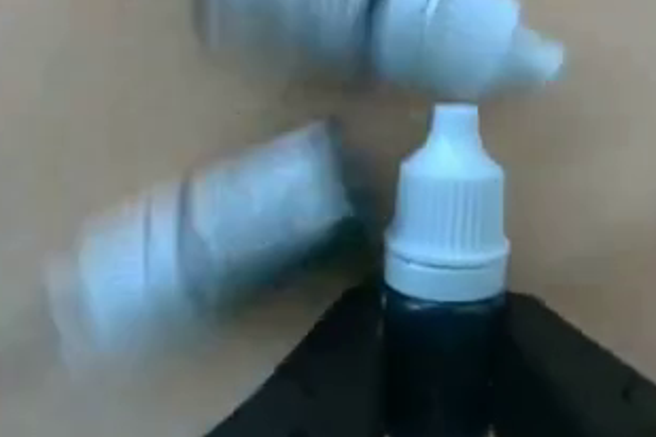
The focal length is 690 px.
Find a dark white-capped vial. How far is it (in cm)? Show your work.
Location: (444, 264)
Endpoints: (384, 274), (503, 281)
Size in pixels = √((503 − 384)² + (281 − 274)²) = 119 px
Physical size ≈ 1.6 cm
Depth = focal length × physical size / size in pixels = 690 × 1.6 / 119 = 9.3 cm
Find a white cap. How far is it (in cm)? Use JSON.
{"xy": [451, 213], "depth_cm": 8.6}
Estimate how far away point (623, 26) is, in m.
0.102
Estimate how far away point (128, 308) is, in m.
0.098
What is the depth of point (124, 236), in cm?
9.8
